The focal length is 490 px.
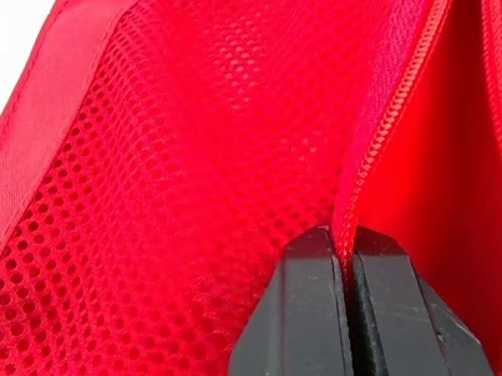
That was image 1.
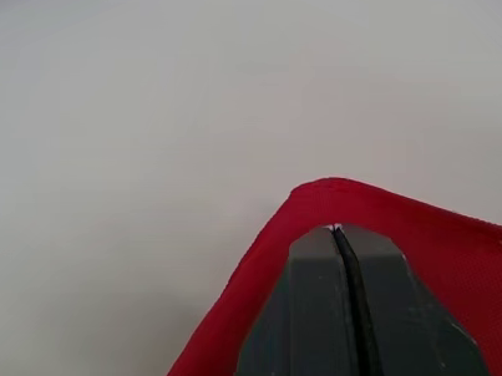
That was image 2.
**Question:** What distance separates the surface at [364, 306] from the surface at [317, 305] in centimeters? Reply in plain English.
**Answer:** It's about 0.6 centimetres.

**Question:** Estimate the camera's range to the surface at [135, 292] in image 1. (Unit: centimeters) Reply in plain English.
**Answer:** That's 10.9 centimetres.

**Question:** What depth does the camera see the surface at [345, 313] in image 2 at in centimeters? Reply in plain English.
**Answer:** 6.4 centimetres or so.

